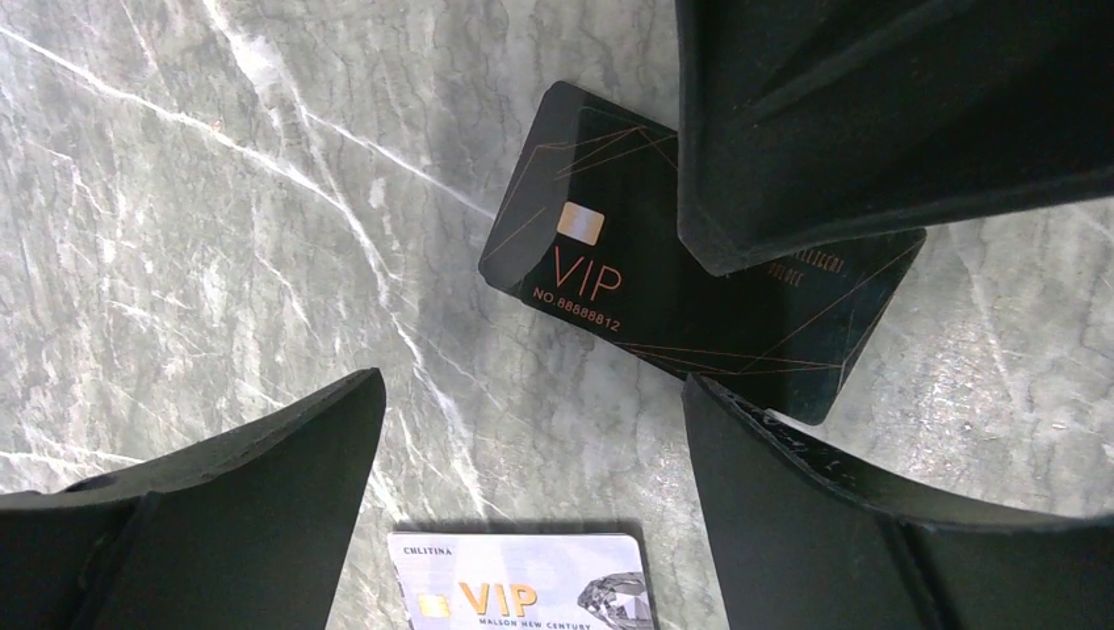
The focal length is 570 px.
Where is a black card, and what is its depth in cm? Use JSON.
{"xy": [767, 327], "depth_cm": 14.2}
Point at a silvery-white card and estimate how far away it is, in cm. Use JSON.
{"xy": [485, 580], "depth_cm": 18.4}
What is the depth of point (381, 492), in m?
0.194
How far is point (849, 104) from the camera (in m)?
0.073
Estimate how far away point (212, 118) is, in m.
0.177
